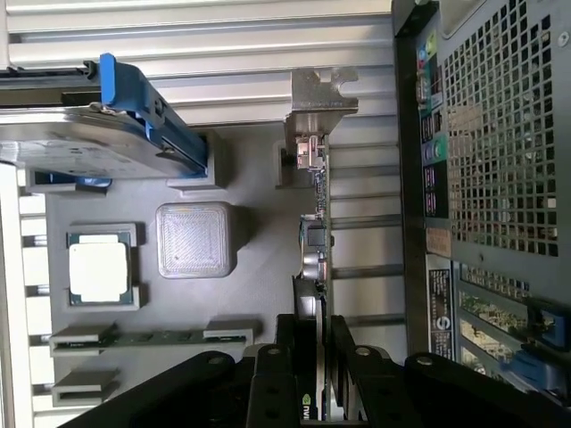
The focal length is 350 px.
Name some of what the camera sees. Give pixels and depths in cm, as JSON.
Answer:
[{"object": "grey end bracket", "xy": [323, 94], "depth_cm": 13.7}]

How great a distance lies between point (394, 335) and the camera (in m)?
0.280

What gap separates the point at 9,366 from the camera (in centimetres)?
27.9

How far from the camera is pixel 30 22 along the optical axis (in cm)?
27.5

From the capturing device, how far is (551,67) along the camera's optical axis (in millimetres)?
133

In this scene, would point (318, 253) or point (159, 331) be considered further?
point (159, 331)

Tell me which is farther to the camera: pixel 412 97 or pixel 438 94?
pixel 412 97

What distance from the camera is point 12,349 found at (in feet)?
0.913

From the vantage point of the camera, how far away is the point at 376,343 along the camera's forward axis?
0.279m

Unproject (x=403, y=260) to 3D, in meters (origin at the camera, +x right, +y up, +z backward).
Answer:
(0.088, -0.032, -0.263)

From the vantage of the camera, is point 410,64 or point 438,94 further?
point 410,64

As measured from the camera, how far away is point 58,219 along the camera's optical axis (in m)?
0.270

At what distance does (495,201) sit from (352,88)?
148 mm

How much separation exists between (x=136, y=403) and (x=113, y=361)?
0.732ft

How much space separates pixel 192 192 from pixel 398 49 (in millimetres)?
188

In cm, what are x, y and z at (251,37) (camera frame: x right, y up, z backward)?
(-2.7, 14.2, -27.5)

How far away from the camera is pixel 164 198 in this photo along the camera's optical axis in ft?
0.884

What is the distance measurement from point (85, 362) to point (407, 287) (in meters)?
0.254
